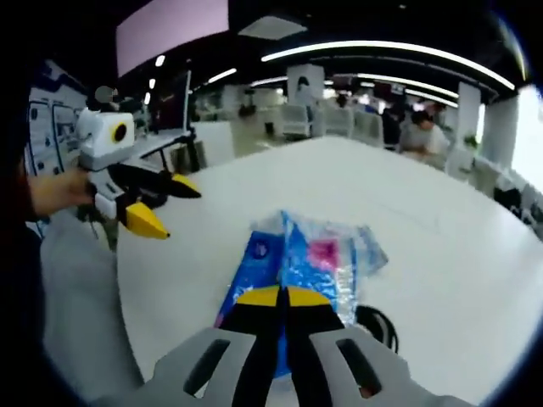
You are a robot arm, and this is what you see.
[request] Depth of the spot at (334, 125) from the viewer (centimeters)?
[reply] 257.6 centimeters.
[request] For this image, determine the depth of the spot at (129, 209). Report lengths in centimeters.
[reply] 12.3 centimeters.
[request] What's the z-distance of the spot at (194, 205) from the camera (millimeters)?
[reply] 418 millimeters.
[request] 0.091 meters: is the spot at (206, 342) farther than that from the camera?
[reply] No.
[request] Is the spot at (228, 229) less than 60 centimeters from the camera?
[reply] Yes.
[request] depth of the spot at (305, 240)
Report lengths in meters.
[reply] 0.145 meters.
